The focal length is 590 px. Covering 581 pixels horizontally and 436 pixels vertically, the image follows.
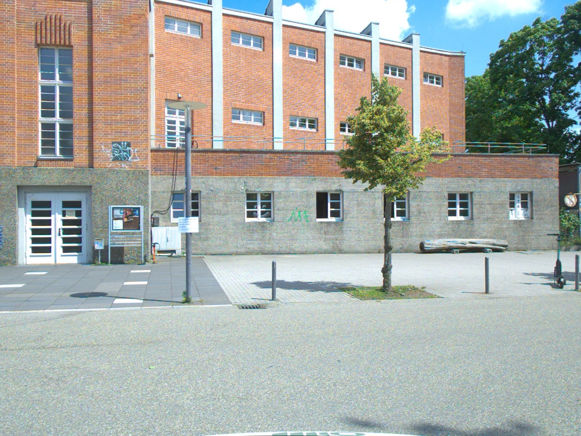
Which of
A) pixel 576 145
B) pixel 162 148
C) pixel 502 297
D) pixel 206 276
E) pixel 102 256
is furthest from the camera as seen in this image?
pixel 576 145

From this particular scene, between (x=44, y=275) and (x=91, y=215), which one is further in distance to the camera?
(x=91, y=215)

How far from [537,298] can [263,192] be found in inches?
536

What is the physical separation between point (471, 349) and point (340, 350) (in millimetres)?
1595

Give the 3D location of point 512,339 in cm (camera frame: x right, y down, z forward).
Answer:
(292, 152, 773)

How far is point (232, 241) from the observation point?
23.6m

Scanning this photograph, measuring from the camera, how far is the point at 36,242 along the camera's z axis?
1962 cm

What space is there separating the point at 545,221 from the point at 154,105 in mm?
17839

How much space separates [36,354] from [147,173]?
13.5 metres

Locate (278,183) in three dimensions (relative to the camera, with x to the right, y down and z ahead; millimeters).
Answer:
(-505, -1348, 23978)

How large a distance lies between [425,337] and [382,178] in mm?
5928

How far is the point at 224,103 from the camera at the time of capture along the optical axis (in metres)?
26.0

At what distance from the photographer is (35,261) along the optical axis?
19.6 meters

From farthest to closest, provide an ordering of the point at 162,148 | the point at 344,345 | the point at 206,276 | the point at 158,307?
the point at 162,148 → the point at 206,276 → the point at 158,307 → the point at 344,345

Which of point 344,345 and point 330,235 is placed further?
point 330,235

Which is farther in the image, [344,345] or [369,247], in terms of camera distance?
[369,247]

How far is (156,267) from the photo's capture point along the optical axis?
61.4 feet

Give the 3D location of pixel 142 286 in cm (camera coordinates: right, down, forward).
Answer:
(-357, 157, 1414)

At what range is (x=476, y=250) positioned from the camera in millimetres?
25683

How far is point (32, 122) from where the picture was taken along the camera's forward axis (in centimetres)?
1943

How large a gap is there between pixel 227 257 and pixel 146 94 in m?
6.39

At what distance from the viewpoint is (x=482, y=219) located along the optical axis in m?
25.8

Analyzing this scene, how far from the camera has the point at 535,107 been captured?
143 ft
